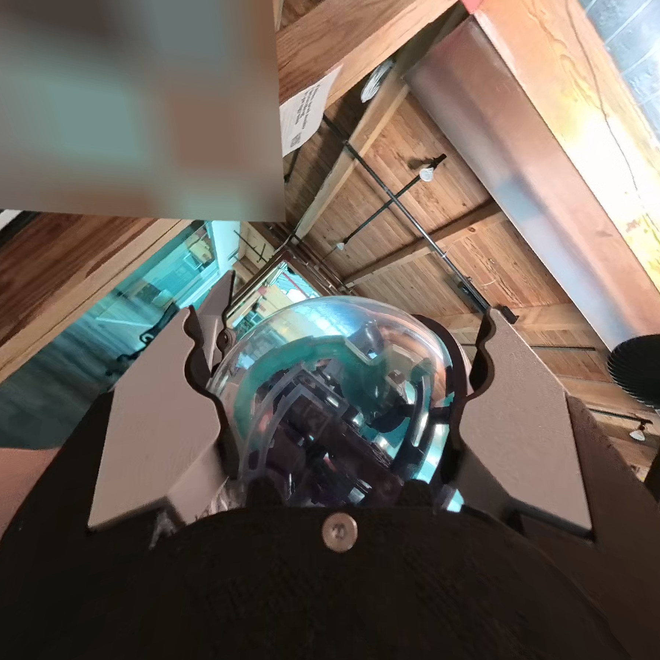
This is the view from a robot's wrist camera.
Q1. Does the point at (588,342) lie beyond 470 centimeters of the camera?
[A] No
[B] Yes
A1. [A] No

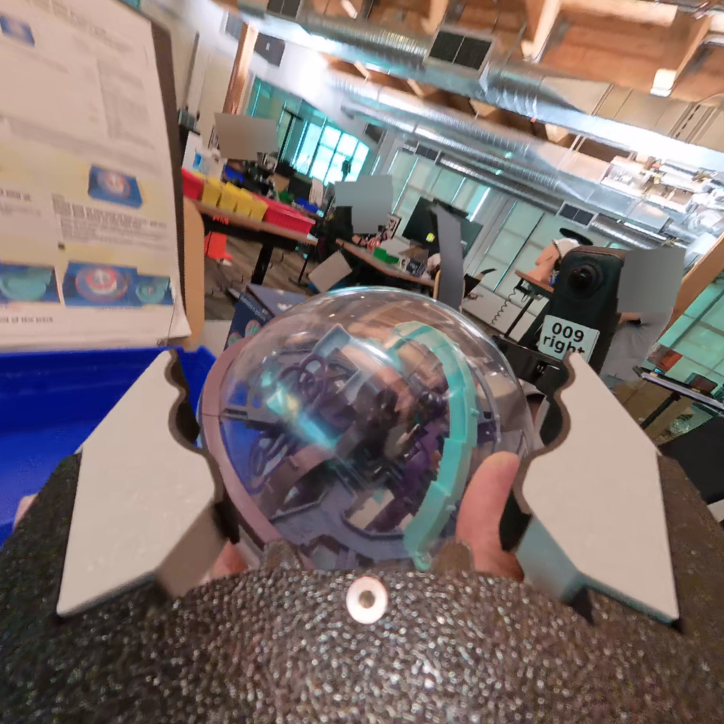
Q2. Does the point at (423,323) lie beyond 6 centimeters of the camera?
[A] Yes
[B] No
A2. [A] Yes

